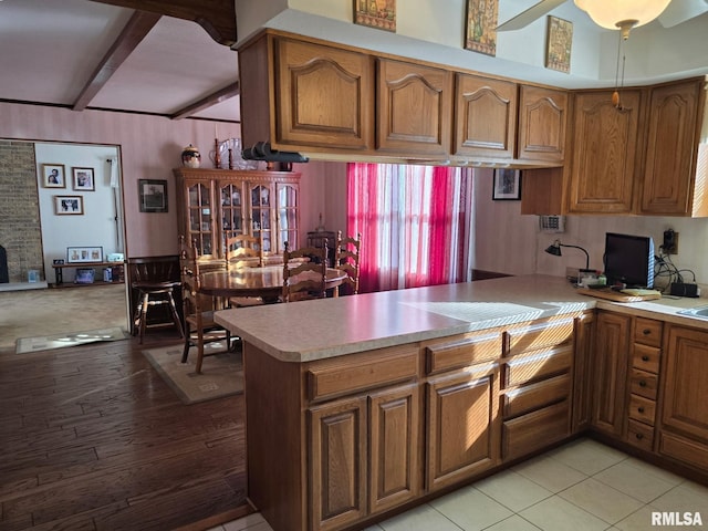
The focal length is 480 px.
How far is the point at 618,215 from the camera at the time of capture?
9.85 feet

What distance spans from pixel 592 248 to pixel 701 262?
628 millimetres

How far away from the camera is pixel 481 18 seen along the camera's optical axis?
2285 millimetres

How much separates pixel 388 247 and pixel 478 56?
3.01 meters

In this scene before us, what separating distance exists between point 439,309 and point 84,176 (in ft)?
28.3

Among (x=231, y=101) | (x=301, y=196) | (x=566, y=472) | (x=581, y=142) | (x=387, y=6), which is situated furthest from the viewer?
(x=301, y=196)

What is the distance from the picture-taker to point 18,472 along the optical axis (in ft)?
8.43

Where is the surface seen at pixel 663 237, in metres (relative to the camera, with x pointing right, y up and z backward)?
(1.96, 0.18, -3.04)

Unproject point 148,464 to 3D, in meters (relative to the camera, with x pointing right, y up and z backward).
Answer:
(-1.14, -1.10, -2.66)

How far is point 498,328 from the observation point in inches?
91.5

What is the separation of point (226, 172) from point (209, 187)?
0.26 m

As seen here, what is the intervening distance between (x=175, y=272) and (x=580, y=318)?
4.48 metres

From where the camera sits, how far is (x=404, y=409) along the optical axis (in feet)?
6.75

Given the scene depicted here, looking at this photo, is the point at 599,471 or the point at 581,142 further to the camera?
the point at 581,142

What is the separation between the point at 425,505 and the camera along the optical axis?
2260 mm

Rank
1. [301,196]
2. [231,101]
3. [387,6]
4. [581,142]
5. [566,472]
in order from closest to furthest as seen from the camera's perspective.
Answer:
[387,6] < [566,472] < [581,142] < [231,101] < [301,196]

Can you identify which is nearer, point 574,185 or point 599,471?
point 599,471

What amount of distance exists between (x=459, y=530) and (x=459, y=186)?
2795 millimetres

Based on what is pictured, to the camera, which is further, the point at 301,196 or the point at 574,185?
the point at 301,196

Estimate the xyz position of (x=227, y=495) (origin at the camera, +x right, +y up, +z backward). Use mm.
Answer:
(-626, -1135, -2373)

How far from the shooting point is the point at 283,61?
6.61 ft

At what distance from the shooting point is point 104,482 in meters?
2.48

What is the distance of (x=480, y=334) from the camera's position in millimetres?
2264
